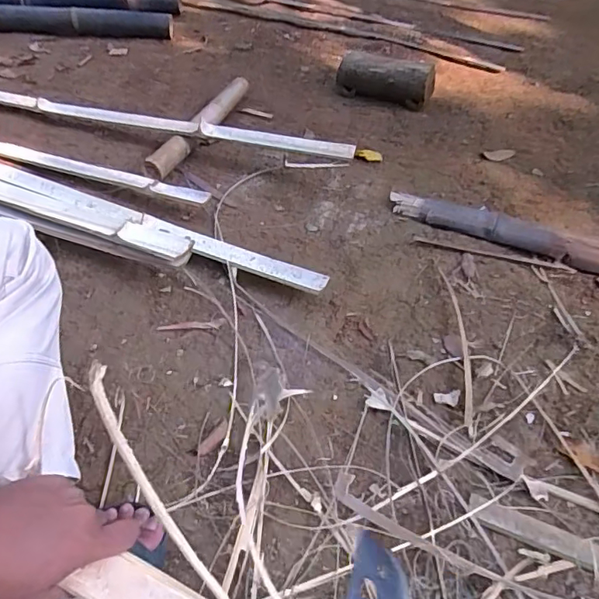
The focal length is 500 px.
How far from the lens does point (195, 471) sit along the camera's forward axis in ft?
2.241

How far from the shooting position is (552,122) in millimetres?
1588

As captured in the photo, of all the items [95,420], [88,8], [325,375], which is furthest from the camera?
[88,8]

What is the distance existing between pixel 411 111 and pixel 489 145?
0.948ft

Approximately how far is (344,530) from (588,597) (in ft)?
0.907

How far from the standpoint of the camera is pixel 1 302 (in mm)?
542

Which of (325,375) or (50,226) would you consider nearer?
(325,375)

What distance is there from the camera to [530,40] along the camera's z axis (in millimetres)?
2159

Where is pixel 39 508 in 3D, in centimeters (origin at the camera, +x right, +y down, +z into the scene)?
(-19.7, 15.9, 38.5)

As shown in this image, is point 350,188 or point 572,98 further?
point 572,98

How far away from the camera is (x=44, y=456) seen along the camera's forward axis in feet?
1.701

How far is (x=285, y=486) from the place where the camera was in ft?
2.196

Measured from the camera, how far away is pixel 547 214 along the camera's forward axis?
1167 millimetres

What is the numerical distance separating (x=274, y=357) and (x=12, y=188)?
69.6 centimetres

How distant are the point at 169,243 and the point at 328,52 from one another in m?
1.439

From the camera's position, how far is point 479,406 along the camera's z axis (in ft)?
2.518

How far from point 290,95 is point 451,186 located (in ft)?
2.241

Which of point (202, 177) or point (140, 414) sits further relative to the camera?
point (202, 177)

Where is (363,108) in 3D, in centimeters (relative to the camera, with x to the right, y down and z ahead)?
(20.3, -60.7, 158.1)

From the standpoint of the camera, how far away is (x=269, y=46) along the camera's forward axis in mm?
2084

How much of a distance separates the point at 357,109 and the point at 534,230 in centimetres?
75.4

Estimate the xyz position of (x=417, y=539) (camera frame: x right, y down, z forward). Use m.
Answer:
(0.134, 0.274, 0.589)

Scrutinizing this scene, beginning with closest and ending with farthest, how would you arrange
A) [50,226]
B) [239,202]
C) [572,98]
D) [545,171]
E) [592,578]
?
1. [592,578]
2. [50,226]
3. [239,202]
4. [545,171]
5. [572,98]
